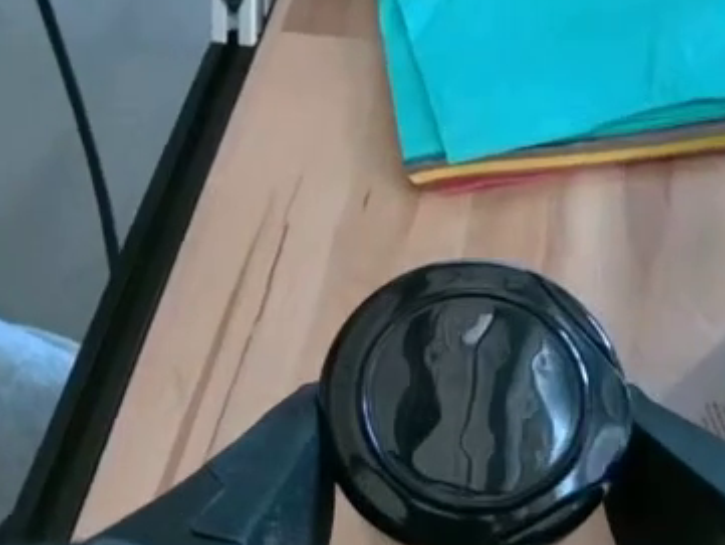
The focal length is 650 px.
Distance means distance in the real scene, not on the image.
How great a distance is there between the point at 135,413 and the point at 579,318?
160 mm

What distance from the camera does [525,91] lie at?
22.7 centimetres

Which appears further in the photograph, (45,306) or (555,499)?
(45,306)

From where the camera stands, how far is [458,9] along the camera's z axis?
0.819 feet

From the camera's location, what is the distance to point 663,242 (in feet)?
0.70

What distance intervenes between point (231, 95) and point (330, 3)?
6.1 cm

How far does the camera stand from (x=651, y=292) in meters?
0.20

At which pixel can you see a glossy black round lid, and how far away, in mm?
[476, 419], 86 mm

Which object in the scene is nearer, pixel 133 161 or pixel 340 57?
pixel 340 57

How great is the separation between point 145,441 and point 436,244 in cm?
11.3

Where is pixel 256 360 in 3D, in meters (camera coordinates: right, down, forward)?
(-0.034, 0.029, 0.211)

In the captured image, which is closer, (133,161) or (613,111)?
(613,111)

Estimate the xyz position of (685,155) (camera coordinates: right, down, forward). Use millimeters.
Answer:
(116, -42, 226)

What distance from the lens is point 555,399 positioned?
8.5 centimetres

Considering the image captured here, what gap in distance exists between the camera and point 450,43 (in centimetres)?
24.2

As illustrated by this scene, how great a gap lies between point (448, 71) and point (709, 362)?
5.70 inches

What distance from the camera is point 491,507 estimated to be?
8.0 centimetres

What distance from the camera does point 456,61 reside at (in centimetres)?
23.8
